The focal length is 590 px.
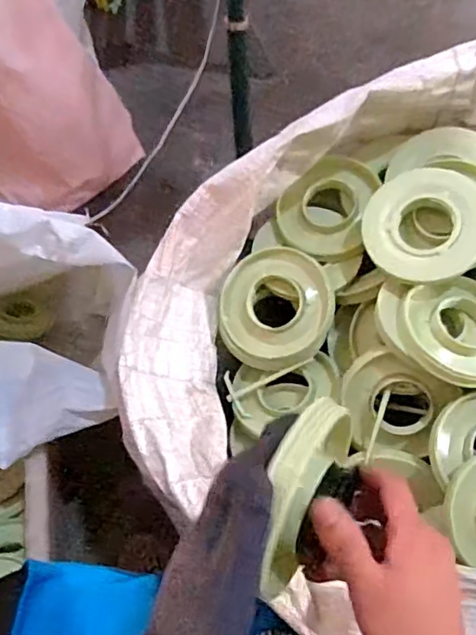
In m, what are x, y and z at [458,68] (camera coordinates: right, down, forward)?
(0.246, -0.277, 0.664)

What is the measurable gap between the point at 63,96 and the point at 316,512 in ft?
3.469

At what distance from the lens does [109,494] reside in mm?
992

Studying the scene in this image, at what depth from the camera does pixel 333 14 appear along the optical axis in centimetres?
198.9

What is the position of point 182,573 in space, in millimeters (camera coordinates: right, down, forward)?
(-28, 132, 297)

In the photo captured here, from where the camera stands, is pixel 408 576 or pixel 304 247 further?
pixel 304 247

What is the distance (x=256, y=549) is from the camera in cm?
30.0

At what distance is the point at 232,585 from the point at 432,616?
116 millimetres

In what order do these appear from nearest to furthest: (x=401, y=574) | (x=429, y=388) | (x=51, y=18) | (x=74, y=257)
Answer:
(x=401, y=574) < (x=429, y=388) < (x=74, y=257) < (x=51, y=18)

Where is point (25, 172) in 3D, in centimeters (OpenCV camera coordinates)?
(-44.9, -30.5, 127.0)

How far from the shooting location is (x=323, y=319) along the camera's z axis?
0.668 meters

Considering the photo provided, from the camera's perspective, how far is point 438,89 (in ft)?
2.191

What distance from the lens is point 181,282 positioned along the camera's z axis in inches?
26.43

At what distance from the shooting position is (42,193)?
1.340m

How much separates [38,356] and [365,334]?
465mm

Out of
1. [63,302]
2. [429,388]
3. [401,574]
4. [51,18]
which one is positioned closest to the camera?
[401,574]

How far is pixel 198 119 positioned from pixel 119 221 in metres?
0.336

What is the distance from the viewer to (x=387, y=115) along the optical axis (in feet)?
2.259

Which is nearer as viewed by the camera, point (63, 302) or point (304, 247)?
point (304, 247)

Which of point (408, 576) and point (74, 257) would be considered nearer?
point (408, 576)

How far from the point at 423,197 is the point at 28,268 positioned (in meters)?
0.740

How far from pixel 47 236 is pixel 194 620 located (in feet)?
1.674

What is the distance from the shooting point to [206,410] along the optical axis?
636 millimetres
